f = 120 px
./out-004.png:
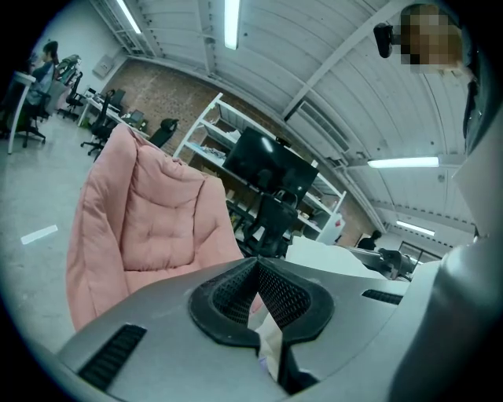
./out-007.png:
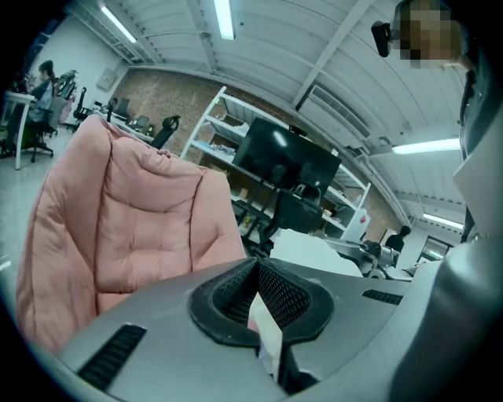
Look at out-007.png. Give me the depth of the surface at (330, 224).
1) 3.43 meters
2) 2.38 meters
2
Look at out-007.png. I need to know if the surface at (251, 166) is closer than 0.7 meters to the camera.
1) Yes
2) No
2
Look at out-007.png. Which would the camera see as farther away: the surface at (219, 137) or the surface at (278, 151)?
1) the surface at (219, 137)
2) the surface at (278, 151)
1
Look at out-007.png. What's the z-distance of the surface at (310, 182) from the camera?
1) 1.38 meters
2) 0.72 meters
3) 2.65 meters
1
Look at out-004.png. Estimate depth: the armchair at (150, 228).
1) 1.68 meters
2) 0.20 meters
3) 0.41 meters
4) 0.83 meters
3
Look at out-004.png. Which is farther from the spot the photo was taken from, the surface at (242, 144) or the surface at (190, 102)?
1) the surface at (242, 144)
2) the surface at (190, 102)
2
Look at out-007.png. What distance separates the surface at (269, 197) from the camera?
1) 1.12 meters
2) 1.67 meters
2
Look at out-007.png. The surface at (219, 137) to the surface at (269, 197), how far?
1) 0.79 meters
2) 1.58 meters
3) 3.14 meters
2
